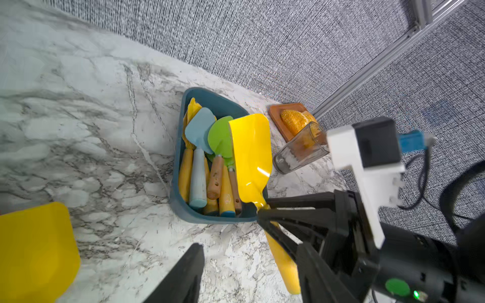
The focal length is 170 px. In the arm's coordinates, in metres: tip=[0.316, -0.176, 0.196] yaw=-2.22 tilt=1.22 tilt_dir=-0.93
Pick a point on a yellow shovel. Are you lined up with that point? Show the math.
Yellow shovel: pixel (250, 127)
Where the gripper would land if lowered vertically: (159, 274)
Error right in the image ≈ 0.016 m
Error up in the image ≈ 0.114 m
Image right, in the arm's axes = (cos(yaw), sin(yaw)) = (cos(-2.22), sin(-2.22)) = (-0.605, -0.797)
Image up, in the arm's axes = (-sin(yaw), cos(yaw)) = (0.797, -0.605)
Move = error right × image right + error up × image up = 0.016 × (-0.605, -0.797) + 0.114 × (0.797, -0.605) = (0.081, -0.082) m
Goal = tip + move = (0.316, -0.176) + (0.081, -0.082) = (0.397, -0.258) m
Distance to move = √(0.081² + (-0.082)²) = 0.115 m
Lined up (within 0.02 m)? 0.115 ≥ 0.02, so no
